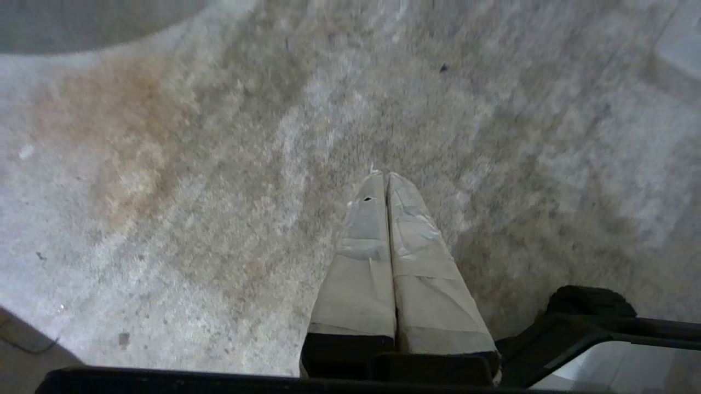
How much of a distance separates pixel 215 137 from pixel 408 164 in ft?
1.022

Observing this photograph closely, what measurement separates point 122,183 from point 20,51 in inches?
10.44

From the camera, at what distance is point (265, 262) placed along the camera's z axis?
1.867ft

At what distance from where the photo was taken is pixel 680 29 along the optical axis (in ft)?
1.817

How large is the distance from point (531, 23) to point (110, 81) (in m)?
0.677

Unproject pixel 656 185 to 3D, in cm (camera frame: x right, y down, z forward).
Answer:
(48.9, -2.7, 56.1)

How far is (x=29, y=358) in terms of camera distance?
58.2 centimetres

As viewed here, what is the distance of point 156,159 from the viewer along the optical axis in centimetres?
56.9

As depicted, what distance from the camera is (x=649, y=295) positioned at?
1.852 feet

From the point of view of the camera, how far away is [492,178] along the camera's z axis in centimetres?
56.4

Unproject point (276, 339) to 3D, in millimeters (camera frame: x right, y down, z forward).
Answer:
(-119, 220, 572)

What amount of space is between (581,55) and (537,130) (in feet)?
0.451

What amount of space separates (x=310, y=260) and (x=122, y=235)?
0.307 m

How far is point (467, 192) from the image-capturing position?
565 millimetres

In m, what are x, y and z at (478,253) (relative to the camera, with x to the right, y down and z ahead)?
(0.206, 0.081, 0.567)

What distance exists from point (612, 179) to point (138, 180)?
75.8cm

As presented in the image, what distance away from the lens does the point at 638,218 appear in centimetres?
56.2

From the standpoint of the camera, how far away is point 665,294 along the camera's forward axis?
564 millimetres
